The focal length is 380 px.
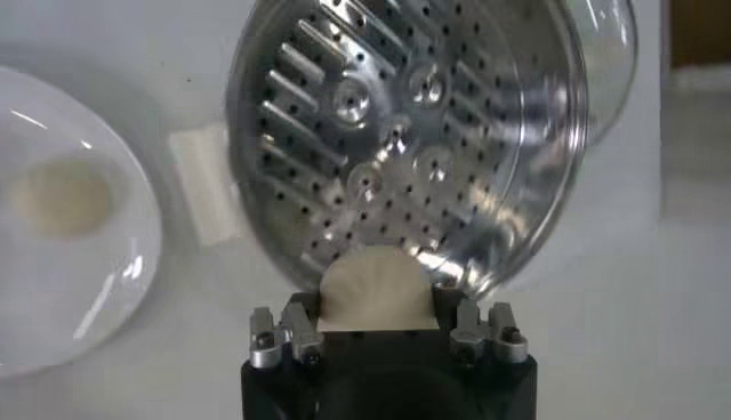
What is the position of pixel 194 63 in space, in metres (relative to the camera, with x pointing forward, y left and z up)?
(0.412, 0.191, 0.169)

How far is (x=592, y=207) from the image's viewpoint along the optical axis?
661 mm

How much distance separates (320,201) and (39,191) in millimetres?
304

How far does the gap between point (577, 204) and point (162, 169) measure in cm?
63.6

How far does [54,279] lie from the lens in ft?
1.352

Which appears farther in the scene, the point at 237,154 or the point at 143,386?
the point at 143,386

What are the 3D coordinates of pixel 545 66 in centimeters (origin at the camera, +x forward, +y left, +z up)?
(32.6, -15.5, 13.1)

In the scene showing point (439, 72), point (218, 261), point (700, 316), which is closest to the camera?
point (439, 72)

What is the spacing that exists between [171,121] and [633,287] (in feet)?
2.345

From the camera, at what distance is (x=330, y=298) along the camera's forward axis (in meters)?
0.222

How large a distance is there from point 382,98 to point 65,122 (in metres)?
0.318

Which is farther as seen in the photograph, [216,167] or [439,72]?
[439,72]

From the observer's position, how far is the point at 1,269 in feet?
1.297

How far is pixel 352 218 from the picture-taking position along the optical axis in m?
0.354

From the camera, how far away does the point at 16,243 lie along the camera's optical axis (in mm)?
394

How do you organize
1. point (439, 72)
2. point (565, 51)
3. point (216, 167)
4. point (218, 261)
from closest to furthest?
point (216, 167)
point (565, 51)
point (439, 72)
point (218, 261)

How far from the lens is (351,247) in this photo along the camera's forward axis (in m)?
0.359

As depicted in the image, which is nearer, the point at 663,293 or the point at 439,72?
the point at 439,72

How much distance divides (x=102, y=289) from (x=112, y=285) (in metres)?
0.012

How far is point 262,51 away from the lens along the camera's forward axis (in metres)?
0.294

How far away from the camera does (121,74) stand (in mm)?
392

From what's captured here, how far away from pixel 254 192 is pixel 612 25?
0.609m

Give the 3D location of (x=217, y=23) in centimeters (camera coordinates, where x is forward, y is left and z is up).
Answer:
(40.9, 16.5, 21.2)
